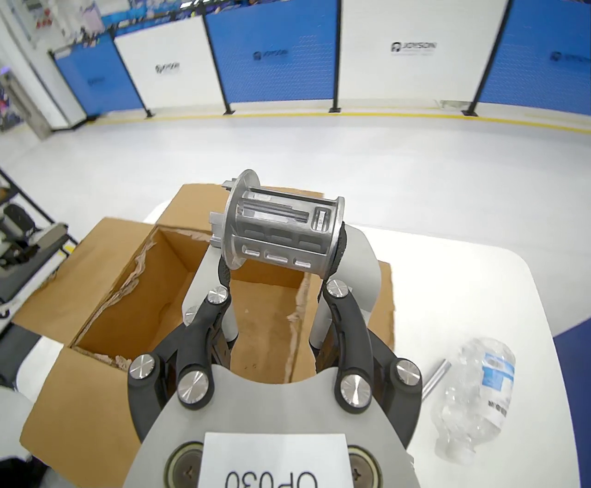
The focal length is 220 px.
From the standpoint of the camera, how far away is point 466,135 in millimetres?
2001

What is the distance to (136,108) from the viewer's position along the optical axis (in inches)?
130.04

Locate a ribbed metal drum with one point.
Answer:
(281, 235)

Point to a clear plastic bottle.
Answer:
(475, 398)

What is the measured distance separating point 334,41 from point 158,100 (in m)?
2.551

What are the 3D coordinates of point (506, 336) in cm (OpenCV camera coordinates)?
(41.1, 18.2, 36.5)

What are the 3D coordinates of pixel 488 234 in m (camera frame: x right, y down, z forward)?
(1.257, -0.014, 1.258)

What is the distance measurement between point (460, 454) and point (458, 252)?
382 millimetres

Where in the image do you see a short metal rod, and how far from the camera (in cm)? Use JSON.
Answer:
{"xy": [434, 379], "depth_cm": 33.3}

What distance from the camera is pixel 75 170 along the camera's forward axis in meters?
2.378

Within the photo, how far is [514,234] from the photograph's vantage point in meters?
1.238

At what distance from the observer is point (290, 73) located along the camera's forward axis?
247.5 centimetres

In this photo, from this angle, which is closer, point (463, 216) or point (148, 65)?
point (463, 216)

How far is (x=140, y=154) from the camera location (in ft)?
7.989

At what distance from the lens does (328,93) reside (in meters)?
2.520

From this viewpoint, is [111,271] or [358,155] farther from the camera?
[358,155]

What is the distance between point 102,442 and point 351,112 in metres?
2.989

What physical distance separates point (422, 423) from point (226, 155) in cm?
230.9

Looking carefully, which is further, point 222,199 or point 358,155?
point 358,155

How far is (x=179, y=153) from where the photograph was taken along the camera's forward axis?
233.3 centimetres
